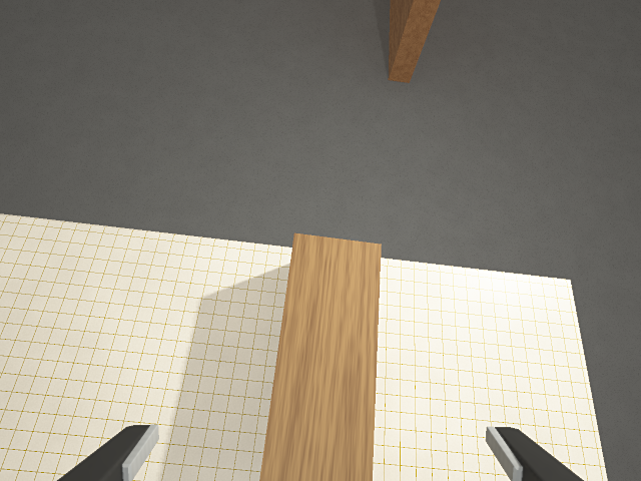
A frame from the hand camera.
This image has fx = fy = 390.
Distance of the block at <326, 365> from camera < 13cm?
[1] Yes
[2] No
2
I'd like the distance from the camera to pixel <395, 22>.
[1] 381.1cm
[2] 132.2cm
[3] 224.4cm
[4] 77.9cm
2
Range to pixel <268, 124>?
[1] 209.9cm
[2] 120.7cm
2
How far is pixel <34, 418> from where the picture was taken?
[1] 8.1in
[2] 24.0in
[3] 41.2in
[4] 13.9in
1
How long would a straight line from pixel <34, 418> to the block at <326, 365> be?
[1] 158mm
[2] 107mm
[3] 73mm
1
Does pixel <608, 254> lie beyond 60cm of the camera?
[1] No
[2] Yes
2
